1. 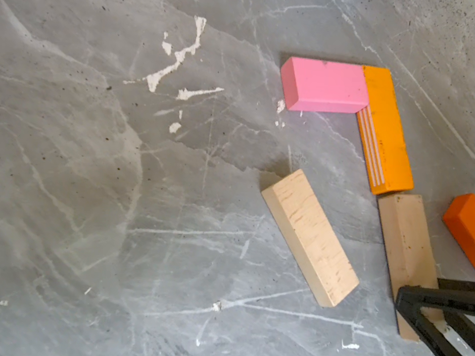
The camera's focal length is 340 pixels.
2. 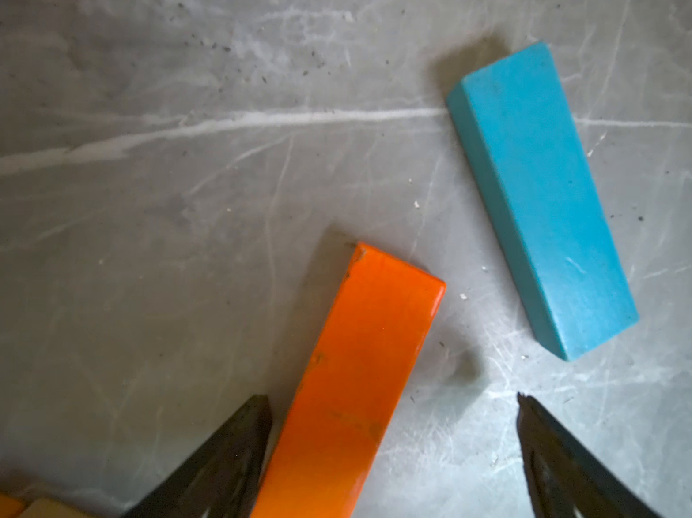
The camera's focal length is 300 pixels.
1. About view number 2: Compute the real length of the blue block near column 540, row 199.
8.9 centimeters
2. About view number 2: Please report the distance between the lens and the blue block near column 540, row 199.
9.1 centimeters
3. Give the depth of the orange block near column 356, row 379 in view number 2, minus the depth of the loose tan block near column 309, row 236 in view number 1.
-11.1 centimeters
